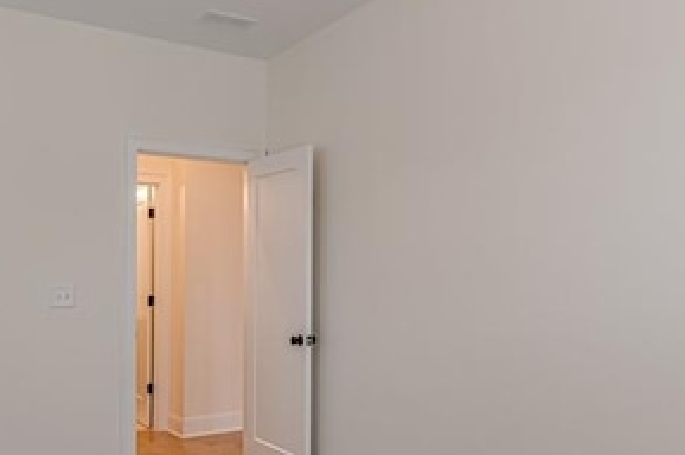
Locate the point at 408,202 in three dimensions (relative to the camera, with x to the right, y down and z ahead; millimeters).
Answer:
(335, -116, 3431)

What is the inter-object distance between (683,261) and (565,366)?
0.61 m

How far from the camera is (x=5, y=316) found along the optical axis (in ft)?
12.5

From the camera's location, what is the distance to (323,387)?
401cm

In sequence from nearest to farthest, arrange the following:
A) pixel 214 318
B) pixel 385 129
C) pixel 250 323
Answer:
pixel 385 129
pixel 250 323
pixel 214 318

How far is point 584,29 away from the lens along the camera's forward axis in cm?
258

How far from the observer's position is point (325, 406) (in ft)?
13.1

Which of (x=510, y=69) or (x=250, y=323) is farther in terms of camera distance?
(x=250, y=323)

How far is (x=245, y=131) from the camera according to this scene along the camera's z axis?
466cm

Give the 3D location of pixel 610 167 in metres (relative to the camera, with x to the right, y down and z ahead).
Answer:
(0.96, -0.21, 2.44)

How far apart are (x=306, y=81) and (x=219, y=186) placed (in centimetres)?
177

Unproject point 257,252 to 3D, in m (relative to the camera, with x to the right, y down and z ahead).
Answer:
(-0.55, 0.17, 4.50)

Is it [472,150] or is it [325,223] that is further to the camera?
[325,223]

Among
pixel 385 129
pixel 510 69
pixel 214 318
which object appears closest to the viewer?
pixel 510 69

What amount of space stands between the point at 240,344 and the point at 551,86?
3902mm

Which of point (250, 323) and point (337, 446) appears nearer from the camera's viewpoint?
point (337, 446)

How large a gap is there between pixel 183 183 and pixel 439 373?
10.6 feet

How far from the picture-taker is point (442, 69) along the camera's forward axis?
3262mm

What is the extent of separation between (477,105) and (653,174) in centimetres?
94

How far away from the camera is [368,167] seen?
3.75m

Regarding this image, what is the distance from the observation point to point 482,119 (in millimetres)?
3015

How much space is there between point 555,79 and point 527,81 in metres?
0.15

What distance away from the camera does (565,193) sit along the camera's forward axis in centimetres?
261
